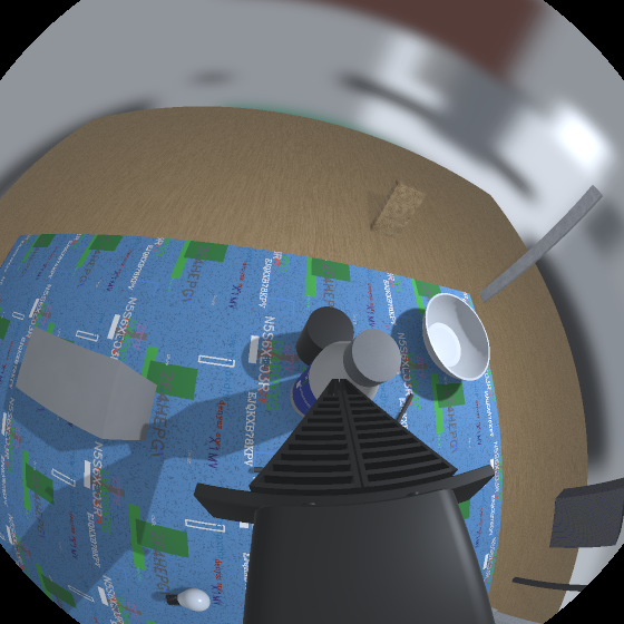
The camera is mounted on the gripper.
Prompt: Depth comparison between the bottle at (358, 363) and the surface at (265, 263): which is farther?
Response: the surface at (265, 263)

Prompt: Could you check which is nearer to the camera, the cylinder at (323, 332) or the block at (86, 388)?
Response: the block

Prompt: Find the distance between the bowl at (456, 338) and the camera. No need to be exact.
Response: 32 cm

